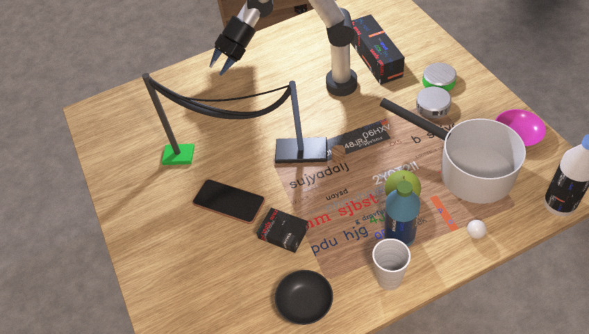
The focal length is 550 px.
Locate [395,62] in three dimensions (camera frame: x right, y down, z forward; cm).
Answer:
(26.3, -27.0, 144.0)

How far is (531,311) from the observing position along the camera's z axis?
2.017 meters

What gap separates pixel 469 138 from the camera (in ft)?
4.282

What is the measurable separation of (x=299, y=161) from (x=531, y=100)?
1.725m

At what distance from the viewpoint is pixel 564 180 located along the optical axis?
111.4 cm

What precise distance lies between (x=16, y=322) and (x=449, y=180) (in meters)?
1.819

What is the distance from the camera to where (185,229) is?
126.5 centimetres

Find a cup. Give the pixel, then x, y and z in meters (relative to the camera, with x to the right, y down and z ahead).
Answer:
(390, 260), at (0.196, 0.191, 1.132)

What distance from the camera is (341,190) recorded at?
50.73 inches

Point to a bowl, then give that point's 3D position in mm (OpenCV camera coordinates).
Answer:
(524,125), at (558, -101, 1349)

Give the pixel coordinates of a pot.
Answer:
[474, 156]

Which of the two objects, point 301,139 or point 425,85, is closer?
point 301,139

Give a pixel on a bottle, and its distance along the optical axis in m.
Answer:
(401,213), 1.083 m

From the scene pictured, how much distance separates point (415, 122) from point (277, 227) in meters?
0.392

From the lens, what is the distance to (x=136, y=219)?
4.246 feet

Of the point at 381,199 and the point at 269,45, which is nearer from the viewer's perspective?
the point at 381,199

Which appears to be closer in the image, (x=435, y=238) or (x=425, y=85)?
(x=435, y=238)

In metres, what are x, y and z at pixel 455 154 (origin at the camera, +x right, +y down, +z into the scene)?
(0.383, -0.030, 1.315)

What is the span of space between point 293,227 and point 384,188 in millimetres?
237

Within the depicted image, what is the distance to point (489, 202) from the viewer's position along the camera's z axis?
4.026 feet

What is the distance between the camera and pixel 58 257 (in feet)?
7.699
